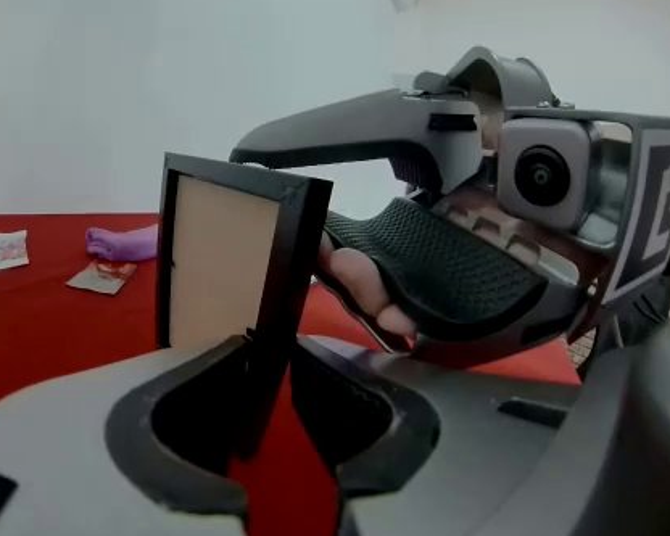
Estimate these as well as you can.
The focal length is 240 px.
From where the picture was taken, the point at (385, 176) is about 1.549 metres away.
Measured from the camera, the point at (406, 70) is 1.252 metres away.
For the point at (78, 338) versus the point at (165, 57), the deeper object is the point at (165, 57).
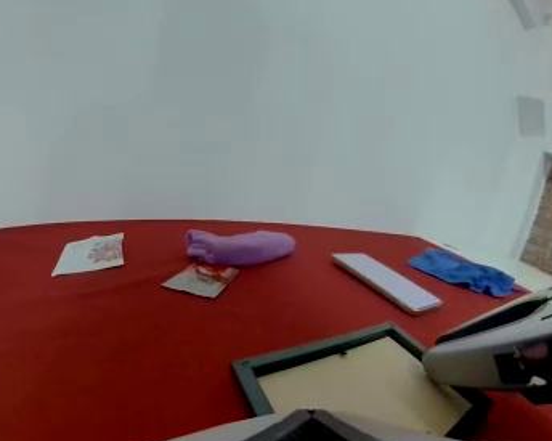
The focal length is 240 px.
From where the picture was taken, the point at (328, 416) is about 0.076 metres away.
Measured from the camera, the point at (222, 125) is 0.506 metres away.
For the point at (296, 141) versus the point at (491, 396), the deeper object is the point at (296, 141).
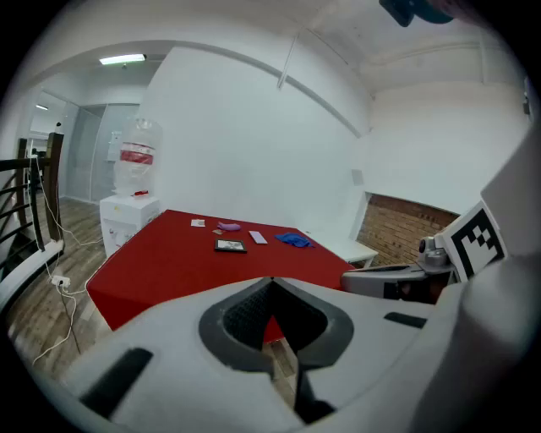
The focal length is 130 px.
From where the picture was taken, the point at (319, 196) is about 1.353 metres away.
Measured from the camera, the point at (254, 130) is 0.908 metres away.
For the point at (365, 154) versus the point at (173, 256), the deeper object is the point at (365, 154).
